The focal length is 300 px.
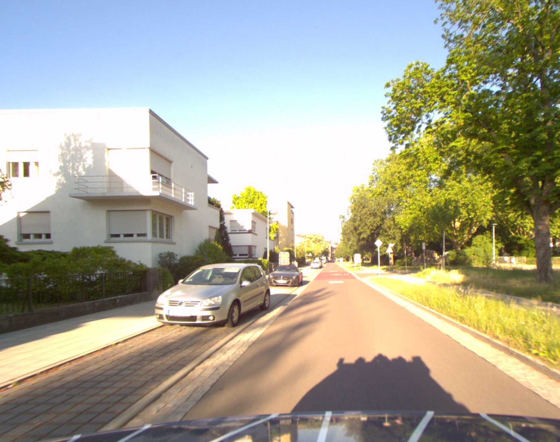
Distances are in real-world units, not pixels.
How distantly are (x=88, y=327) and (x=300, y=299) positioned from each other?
296 inches

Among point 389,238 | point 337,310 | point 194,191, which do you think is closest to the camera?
point 337,310

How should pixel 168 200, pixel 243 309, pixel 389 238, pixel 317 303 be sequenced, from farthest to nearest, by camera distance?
pixel 389 238, pixel 168 200, pixel 317 303, pixel 243 309

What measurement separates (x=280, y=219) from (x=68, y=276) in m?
61.6

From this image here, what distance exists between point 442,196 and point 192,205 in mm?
26061

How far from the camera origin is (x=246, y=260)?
30.7 metres

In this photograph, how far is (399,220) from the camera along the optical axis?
1404 inches

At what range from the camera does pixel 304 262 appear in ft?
248

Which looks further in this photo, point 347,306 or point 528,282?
point 528,282

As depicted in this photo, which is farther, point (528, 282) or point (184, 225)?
point (184, 225)

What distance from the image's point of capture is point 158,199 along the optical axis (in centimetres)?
1723

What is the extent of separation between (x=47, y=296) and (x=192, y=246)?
1062 cm

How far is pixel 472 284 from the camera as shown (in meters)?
13.7

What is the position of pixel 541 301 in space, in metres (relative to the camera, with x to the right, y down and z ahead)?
(8.38, 2.50, 8.19)

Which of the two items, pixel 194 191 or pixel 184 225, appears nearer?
pixel 184 225

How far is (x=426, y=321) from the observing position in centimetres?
741

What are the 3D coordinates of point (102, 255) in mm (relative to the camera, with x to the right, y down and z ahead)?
(-6120, 1319, 11776)

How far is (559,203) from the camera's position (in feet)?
34.5

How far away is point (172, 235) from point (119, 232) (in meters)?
2.83

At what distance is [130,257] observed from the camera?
1735 centimetres

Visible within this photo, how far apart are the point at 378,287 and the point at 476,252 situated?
86.3 ft

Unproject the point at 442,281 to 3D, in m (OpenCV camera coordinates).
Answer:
(10.14, 3.64, 16.97)

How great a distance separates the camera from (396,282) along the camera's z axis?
19554 millimetres
